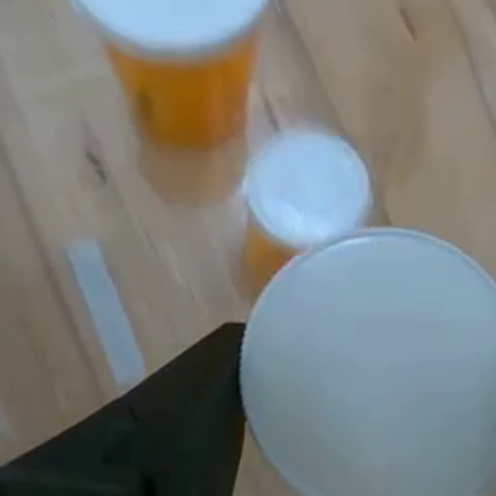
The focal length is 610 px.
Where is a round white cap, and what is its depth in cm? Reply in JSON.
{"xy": [305, 175], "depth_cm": 13.9}
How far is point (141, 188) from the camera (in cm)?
19.7
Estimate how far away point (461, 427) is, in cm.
9.4
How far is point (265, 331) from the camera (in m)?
0.098
